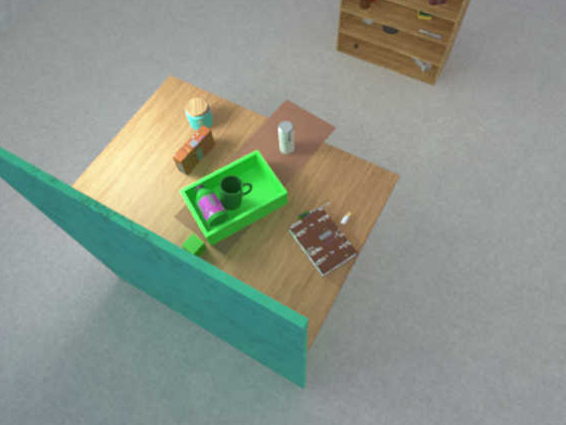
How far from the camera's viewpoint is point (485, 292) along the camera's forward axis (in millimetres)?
2058

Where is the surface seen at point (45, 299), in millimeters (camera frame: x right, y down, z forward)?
(-1148, 421, 2134)

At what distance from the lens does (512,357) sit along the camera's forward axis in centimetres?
192.8

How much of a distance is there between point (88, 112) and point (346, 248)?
6.531ft

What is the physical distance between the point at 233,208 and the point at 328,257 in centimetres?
35.4

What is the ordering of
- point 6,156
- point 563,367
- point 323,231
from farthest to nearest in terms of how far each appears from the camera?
point 563,367
point 323,231
point 6,156

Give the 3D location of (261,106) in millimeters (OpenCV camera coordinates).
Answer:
(-126, -634, 2610)

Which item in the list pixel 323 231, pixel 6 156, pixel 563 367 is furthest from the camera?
pixel 563 367

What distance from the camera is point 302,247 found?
1.420 metres

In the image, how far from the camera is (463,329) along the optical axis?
198.8 centimetres

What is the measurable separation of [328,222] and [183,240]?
0.485 metres

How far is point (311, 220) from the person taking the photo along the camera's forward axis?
1.445 meters

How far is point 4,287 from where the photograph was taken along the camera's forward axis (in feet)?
7.122

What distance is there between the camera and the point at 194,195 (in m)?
1.519

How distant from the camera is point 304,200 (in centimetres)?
151.2

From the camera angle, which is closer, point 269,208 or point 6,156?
point 6,156

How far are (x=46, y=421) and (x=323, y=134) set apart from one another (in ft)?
5.502

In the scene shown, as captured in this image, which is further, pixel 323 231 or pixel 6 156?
pixel 323 231

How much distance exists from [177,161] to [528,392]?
5.643 ft

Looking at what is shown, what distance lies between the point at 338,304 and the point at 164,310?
82.1cm

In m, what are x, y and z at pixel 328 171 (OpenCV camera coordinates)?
(0.161, -0.145, 1.560)

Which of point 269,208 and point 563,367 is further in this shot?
point 563,367

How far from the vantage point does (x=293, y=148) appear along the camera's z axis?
1.582 metres
